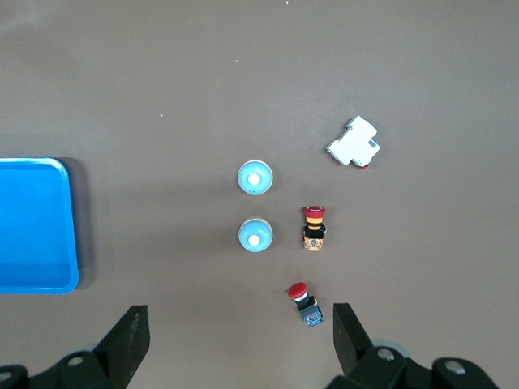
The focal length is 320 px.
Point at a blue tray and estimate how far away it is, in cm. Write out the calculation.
Position in the image: (38, 259)
Edge pixels: (39, 158), (39, 292)
Size in pixels = 292 − 158 = 134 px
True size ≈ 26.1 cm
Depth = focal length × true size ÷ size in pixels = 320 × 26.1 ÷ 134 = 62.3 cm
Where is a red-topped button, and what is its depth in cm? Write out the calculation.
Position in the image: (298, 289)
Edge pixels: (288, 295), (306, 286)
Size in pixels = √((306 − 288)² + (295 − 286)²) = 20 px
True size ≈ 3.8 cm
Depth = focal length × true size ÷ size in pixels = 320 × 3.8 ÷ 20 = 60.8 cm
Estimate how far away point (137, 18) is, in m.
0.548
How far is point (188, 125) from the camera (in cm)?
57.2
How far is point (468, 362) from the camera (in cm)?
9.6
